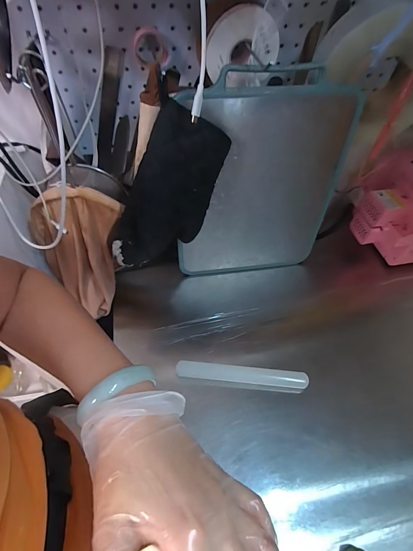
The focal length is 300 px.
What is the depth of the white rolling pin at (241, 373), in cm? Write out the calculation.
Opposite edges: (175, 369), (308, 382)
Actual size ≈ 22.9 cm
Size in pixels = √((308 − 175)² + (382 − 369)²) = 134 px
Distance from the camera = focal length × actual size / size in pixels = 300 × 22.9 / 134 = 51.3 cm
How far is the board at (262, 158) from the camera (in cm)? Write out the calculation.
Opposite edges: (272, 67), (272, 267)
Actual size ≈ 34.8 cm
Size in pixels = 267 − 67 = 200 px
Distance from the camera = focal length × actual size / size in pixels = 300 × 34.8 / 200 = 52.2 cm
